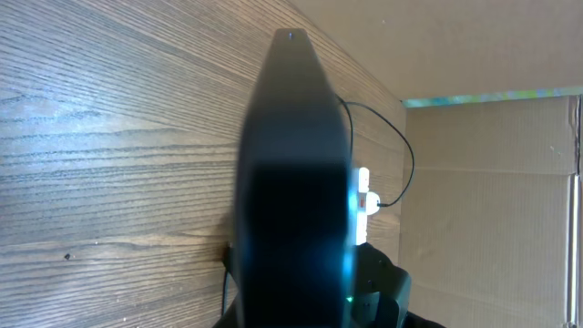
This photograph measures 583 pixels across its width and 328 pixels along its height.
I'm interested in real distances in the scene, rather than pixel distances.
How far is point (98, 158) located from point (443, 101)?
955 millimetres

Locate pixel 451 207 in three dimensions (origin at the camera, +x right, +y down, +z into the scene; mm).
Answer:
(500, 134, 925)

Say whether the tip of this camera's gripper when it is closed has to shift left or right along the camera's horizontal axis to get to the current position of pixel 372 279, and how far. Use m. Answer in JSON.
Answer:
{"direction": "right", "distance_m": 0.072}

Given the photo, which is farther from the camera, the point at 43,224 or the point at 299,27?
the point at 299,27

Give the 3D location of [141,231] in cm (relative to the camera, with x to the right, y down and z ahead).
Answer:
(-15.9, 7.1, 31.1)

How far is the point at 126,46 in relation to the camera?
0.294m

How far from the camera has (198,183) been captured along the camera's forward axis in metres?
0.365

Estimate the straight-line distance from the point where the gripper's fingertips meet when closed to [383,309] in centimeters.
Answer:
20.0

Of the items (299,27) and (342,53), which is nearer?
(299,27)

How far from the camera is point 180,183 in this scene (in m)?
0.346

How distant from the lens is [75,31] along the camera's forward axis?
10.22 inches

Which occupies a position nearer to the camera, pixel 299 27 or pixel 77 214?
pixel 77 214

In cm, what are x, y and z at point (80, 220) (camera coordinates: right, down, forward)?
(-19.2, 5.0, 26.6)

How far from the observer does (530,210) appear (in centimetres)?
80.7

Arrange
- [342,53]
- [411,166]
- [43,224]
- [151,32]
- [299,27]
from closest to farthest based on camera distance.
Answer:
1. [43,224]
2. [151,32]
3. [299,27]
4. [342,53]
5. [411,166]

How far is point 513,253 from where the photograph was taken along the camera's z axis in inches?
32.34

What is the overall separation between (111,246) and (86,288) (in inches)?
1.60

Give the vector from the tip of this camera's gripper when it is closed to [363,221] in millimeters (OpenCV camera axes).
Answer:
(169, 101, 602)

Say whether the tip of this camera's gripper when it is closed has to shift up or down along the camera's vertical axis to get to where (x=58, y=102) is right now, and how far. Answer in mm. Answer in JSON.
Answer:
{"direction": "up", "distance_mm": 87}

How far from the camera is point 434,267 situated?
0.937 m

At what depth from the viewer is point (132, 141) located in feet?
0.988

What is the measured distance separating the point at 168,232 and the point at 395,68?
0.644 meters

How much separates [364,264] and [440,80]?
26.85 inches

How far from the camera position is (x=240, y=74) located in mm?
416

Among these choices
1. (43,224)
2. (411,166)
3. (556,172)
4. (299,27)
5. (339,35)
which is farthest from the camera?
(411,166)

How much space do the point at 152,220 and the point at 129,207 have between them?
0.030 m

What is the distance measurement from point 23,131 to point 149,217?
133 millimetres
